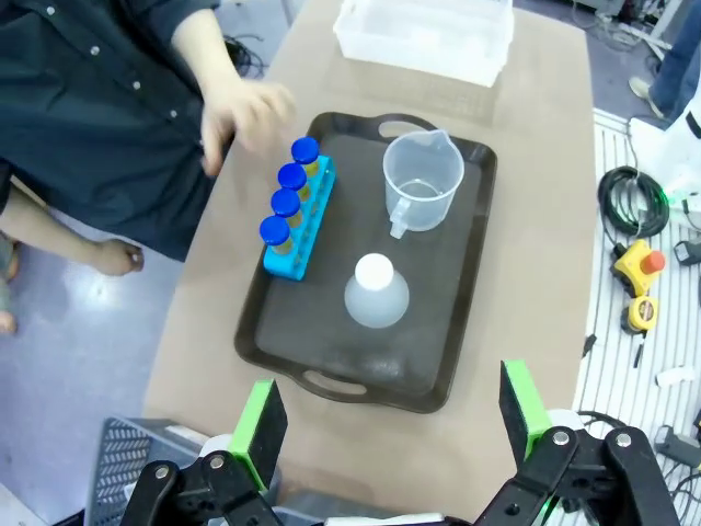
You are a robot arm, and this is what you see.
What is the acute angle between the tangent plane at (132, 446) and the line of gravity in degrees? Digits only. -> 2
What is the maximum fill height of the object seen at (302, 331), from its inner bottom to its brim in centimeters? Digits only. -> 2.7
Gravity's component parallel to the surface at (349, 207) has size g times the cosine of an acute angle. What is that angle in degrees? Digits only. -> 89
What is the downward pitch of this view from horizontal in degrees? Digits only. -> 73
